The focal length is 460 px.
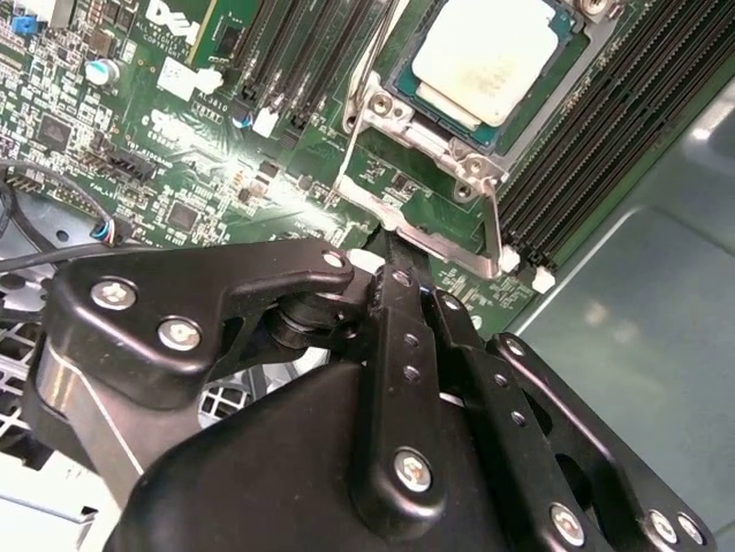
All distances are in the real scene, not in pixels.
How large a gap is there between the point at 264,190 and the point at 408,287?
9.6 centimetres

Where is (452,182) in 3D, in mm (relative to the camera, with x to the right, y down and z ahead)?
(36, -40, 197)

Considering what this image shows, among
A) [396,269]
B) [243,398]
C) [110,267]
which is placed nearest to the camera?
[110,267]

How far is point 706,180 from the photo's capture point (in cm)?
17.1

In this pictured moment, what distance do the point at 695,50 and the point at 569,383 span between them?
0.450 ft

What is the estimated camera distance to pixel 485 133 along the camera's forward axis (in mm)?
182

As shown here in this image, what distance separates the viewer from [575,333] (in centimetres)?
19.4

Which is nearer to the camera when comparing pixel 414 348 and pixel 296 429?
pixel 296 429

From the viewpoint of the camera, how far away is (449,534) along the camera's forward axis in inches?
2.47

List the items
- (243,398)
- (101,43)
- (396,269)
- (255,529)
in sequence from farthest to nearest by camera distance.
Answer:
(243,398), (101,43), (396,269), (255,529)

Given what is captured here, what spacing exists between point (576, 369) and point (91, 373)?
174 mm

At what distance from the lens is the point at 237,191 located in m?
0.197

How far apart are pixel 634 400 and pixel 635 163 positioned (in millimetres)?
100

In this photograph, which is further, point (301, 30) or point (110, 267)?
point (301, 30)

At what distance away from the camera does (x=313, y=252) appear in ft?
0.379

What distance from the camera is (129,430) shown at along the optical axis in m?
0.063

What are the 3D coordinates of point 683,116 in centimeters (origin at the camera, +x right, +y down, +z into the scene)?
(12.9, -6.5, 18.5)

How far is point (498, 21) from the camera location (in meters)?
0.161

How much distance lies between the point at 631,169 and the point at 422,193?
9.0 centimetres

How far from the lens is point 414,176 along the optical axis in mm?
195

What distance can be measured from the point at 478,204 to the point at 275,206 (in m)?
0.089

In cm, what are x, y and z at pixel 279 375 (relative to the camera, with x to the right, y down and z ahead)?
(-4.9, 5.5, 25.2)

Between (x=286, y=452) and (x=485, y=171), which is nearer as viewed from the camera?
(x=286, y=452)
